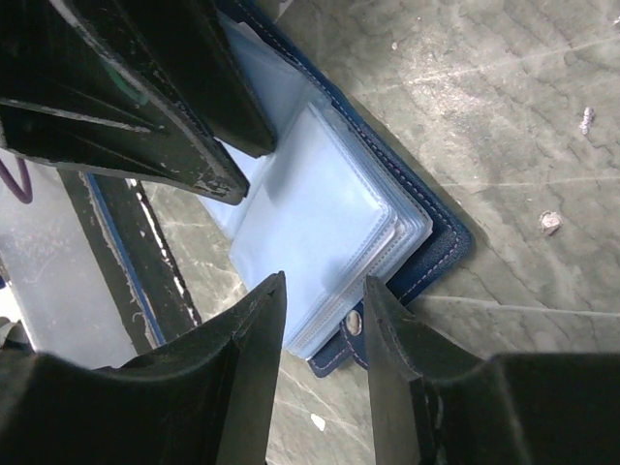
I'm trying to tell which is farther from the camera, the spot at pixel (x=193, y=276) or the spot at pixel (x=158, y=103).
the spot at pixel (x=193, y=276)

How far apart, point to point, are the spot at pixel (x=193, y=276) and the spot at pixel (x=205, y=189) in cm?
about 12.6cm

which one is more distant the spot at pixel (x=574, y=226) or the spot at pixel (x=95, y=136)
the spot at pixel (x=95, y=136)

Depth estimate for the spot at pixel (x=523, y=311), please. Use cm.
about 13.1cm

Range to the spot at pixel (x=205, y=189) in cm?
about 16.2cm

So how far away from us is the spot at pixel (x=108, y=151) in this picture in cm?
about 15.8cm

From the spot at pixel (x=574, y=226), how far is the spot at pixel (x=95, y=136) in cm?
about 16.0cm

